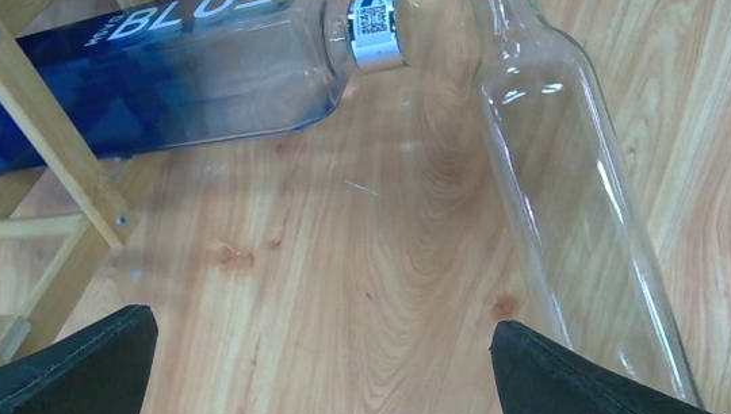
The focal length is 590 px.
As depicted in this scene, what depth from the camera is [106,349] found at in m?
0.11

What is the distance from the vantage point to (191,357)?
0.38 meters

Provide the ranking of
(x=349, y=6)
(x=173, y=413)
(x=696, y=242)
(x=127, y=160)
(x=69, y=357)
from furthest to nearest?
(x=173, y=413), (x=127, y=160), (x=696, y=242), (x=349, y=6), (x=69, y=357)

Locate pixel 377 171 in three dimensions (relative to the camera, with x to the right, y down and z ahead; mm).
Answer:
(6, -20, 341)

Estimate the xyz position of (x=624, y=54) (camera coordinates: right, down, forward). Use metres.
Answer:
(0.126, -0.074, 0.301)

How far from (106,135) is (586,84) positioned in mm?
250

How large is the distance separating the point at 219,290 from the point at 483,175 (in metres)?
0.18

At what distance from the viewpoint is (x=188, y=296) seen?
1.250 ft

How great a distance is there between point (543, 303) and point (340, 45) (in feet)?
0.54

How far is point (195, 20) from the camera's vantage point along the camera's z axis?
264 millimetres

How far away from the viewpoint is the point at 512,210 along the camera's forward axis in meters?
0.32

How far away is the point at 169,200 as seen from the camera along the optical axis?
15.31 inches

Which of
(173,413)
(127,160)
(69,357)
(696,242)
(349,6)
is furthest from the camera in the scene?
(173,413)

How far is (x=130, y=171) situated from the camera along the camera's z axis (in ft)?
1.04

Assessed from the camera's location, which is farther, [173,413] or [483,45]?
[173,413]

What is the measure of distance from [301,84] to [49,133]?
0.381ft

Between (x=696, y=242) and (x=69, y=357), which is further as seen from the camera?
(x=696, y=242)

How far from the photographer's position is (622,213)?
0.977 ft

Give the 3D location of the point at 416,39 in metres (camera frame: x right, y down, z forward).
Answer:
(0.027, -0.092, 0.337)

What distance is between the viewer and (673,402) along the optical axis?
3.71 inches

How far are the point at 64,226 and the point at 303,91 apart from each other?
150 mm

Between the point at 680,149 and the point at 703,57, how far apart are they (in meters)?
0.04
